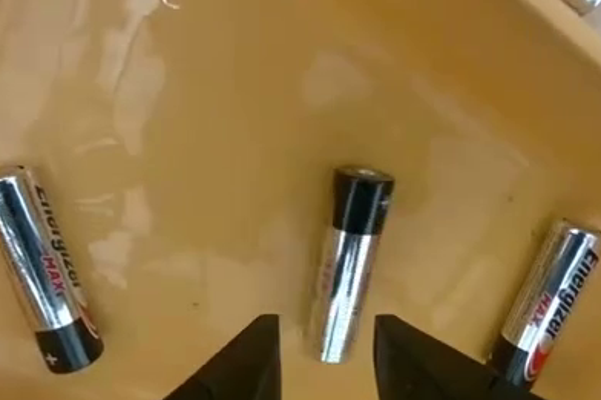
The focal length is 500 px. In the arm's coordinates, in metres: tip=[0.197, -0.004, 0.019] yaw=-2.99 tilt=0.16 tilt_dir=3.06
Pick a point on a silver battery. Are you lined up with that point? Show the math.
Silver battery: at (348, 256)
Spot straight below the gripper: (310, 288)
Error right in the image ≈ 0.009 m
Error up in the image ≈ 0.010 m
Image right, in the arm's axes = (cos(yaw), sin(yaw)) = (cos(-2.99), sin(-2.99)) = (-0.989, -0.151)
Image up, in the arm's axes = (-sin(yaw), cos(yaw)) = (0.151, -0.989)
Move = error right · image right + error up · image up = 0.009 · (-0.989, -0.151) + 0.010 · (0.151, -0.989) = (-0.007, -0.011) m
Target = tip + move = (0.197, -0.004) + (-0.007, -0.011) = (0.190, -0.015) m
Distance to move = √((-0.007)² + (-0.011)²) = 0.013 m
Lined up (within 0.02 m)? 0.013 < 0.02, so yes
